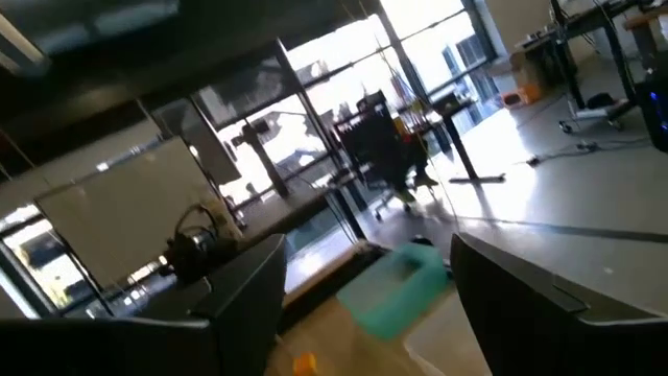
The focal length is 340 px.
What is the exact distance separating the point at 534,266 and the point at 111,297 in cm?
344.7

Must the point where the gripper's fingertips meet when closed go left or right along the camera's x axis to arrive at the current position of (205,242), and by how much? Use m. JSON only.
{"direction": "left", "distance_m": 0.265}

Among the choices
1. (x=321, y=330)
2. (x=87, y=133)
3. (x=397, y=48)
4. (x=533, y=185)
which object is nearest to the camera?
(x=321, y=330)

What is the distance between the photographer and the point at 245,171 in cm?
336.3

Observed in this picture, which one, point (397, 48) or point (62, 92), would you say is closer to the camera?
point (62, 92)

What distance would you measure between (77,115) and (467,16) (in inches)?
174.60

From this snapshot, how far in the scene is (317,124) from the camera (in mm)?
3606

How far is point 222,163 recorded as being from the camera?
129.35 inches

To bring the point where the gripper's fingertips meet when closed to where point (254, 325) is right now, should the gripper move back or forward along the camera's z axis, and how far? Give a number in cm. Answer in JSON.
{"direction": "back", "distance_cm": 3.2}

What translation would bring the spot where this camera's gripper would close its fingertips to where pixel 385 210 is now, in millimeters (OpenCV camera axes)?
(504, 230, 3778)

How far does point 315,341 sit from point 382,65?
366.4cm

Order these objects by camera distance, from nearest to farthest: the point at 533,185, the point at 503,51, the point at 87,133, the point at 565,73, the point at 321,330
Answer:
the point at 321,330 → the point at 533,185 → the point at 87,133 → the point at 565,73 → the point at 503,51

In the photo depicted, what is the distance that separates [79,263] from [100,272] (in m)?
0.169

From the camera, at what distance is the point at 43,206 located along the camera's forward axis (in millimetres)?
2614

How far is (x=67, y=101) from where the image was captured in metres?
2.834

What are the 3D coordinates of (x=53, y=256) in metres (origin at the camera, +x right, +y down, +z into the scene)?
(-2.412, 0.569, 2.819)

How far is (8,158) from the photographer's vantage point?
2724 millimetres

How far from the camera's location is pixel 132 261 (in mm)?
2826

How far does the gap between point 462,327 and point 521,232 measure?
1.990 m

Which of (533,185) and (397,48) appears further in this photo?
(397,48)

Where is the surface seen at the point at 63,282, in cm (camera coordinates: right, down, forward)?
(-234.7, 79.3, 283.6)

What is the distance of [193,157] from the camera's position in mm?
3013

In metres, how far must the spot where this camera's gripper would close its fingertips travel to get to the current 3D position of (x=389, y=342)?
0.505

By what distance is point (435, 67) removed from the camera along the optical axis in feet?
13.693

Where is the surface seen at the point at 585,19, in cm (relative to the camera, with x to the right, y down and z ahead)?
(205.5, -142.5, 282.6)

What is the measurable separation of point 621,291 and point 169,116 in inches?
135.99

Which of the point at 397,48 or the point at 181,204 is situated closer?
the point at 181,204
